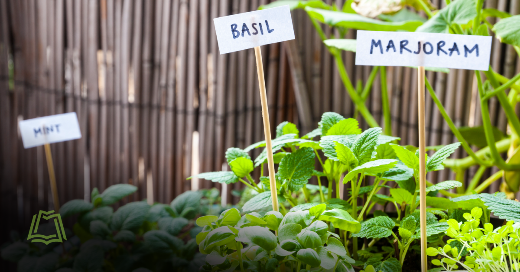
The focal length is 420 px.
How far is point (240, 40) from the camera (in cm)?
26.4
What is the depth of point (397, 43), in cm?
24.9
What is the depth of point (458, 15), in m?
0.310
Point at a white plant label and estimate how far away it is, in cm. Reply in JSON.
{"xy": [423, 49], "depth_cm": 24.6}
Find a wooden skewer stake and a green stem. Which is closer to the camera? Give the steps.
Wooden skewer stake: at (267, 126), depth ~ 25.7 cm
Green stem: at (453, 126), depth ~ 33.9 cm
Depths: 25.7 < 33.9
Closer: wooden skewer stake
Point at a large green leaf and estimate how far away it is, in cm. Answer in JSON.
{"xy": [359, 21], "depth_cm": 37.2}
